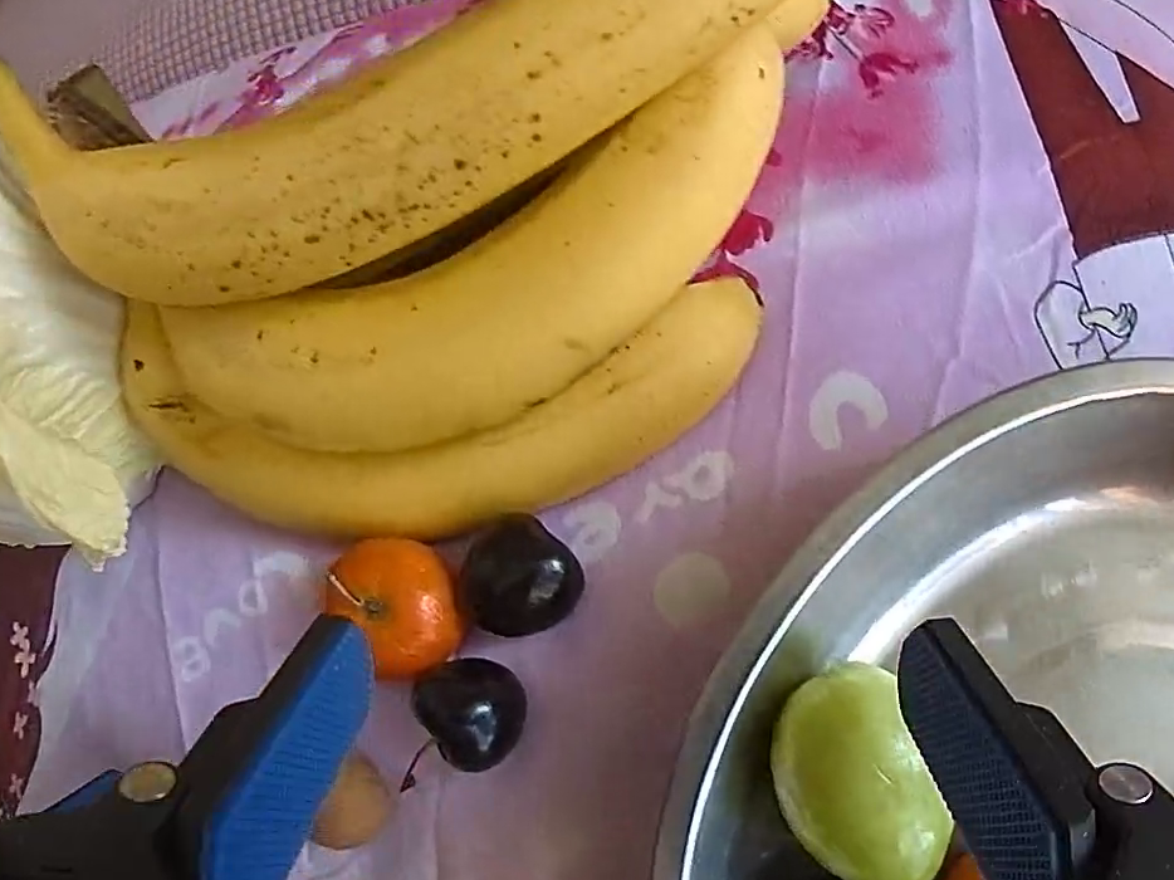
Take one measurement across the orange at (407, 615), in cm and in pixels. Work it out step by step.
True size ≈ 3.6 cm
Opposite edges: (351, 547), (444, 660)
Size in the image = √((444 - 351)² + (660 - 547)²) = 146 px
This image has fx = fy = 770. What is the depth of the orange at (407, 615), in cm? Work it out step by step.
Distance = focal length × true size / size in the image = 770 × 3.6 / 146 = 19.0 cm
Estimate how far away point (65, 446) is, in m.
0.13
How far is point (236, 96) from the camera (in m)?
0.28
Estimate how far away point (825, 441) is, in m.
0.19
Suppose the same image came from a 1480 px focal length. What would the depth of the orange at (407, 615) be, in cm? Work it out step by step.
Distance = focal length × true size / size in the image = 1480 × 3.6 / 146 = 36.5 cm
